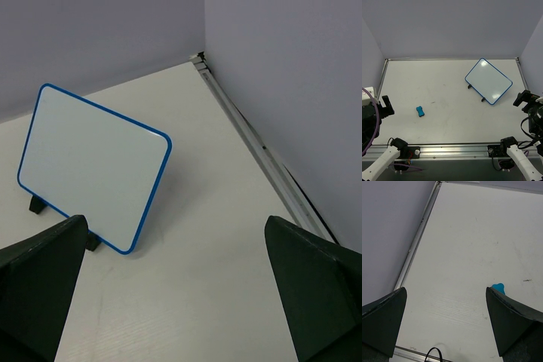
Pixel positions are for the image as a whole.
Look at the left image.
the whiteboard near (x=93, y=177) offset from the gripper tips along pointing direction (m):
0.25
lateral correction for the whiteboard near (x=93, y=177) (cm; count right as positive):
-14
